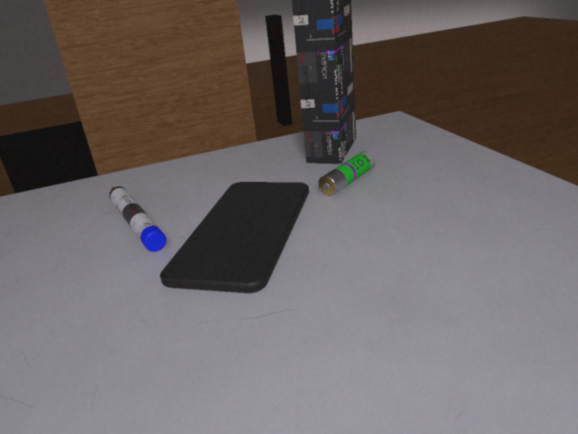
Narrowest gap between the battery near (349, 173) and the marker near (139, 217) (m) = 0.134
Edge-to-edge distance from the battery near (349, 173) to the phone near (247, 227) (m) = 0.009
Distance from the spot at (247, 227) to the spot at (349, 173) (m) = 0.108
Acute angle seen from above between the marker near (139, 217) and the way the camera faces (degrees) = 29
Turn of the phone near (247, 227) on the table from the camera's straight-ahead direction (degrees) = 17
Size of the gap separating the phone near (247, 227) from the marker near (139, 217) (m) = 0.016
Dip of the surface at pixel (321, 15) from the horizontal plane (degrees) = 90
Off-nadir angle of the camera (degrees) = 62
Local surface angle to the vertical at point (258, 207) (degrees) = 90
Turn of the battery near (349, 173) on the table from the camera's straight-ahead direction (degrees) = 42
